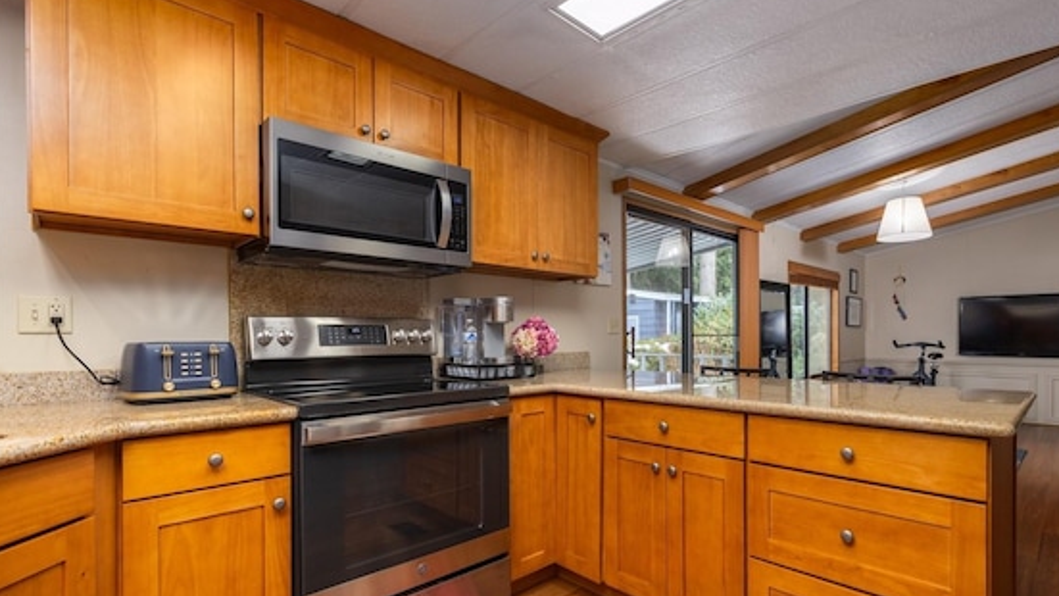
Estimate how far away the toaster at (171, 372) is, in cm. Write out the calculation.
Edge pixels: (118, 373), (238, 371)
Real span ≈ 34.1 cm
Span in the image = sqrt((238 - 118)^2 + (373 - 371)^2) = 120 px
Focal length ≈ 540 px
Depth = focal length * real span / span in the image = 540 * 34.1 / 120 = 153.4 cm
